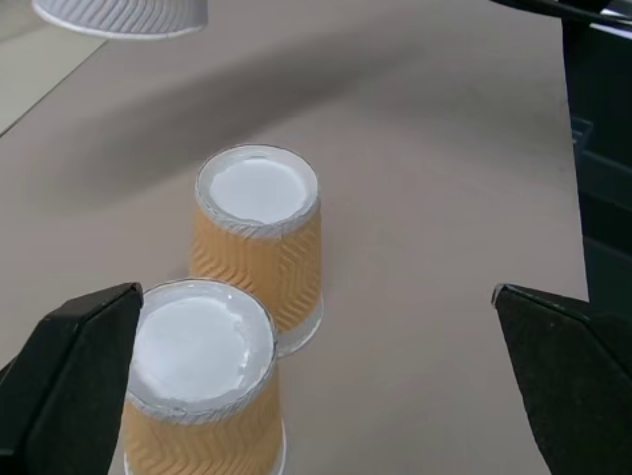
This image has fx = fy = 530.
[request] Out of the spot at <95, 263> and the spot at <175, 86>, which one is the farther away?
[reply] The spot at <175, 86>.
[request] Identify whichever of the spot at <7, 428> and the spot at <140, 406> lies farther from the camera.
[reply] The spot at <140, 406>.
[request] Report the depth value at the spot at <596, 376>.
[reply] 7.5 cm.
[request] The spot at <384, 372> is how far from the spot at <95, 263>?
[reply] 16.2 cm.
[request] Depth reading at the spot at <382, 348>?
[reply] 26.0 cm.
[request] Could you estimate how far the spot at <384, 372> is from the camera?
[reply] 25.0 cm.
